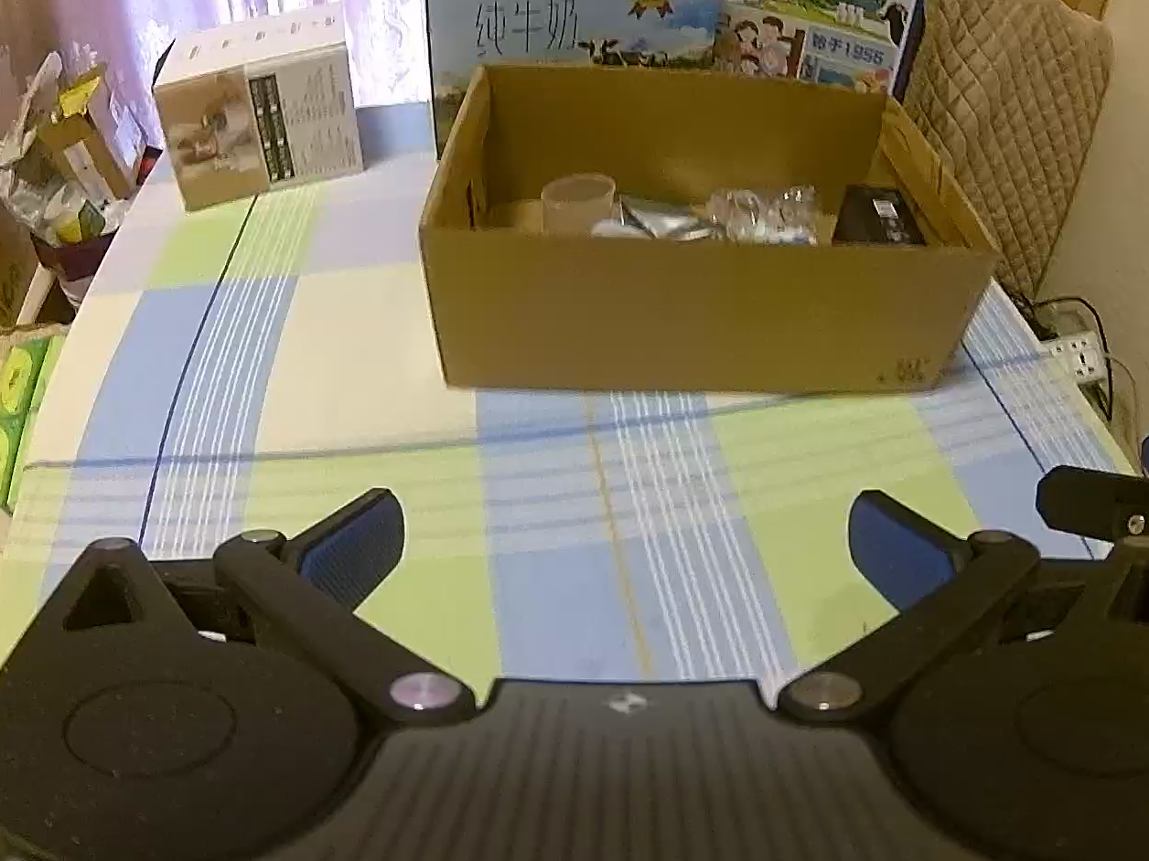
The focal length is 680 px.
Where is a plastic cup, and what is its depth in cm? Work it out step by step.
Location: (577, 201)
Endpoints: (542, 204), (614, 204)
Apparent size = 614 - 542 = 72 px
Actual size ≈ 4.9 cm
Depth = focal length * actual size / apparent size = 680 * 4.9 / 72 = 46.3 cm
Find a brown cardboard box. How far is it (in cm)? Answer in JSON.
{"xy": [526, 308], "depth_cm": 37.2}
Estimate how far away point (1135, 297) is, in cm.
80.3
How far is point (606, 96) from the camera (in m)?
0.498
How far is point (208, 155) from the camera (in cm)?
50.2
